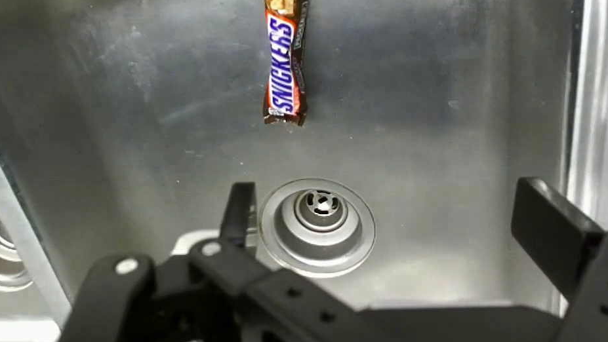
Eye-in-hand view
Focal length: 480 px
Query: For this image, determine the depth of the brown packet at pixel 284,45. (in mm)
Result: The brown packet at pixel 284,45 sits about 358 mm away.
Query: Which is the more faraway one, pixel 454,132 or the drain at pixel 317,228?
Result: The drain at pixel 317,228 is the farther one.
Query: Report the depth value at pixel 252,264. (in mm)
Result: I'd say 109 mm.
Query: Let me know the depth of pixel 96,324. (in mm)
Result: About 92 mm.
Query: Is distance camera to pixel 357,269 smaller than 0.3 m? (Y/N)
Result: N
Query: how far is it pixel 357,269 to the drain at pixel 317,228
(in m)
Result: It comes to 0.057 m.
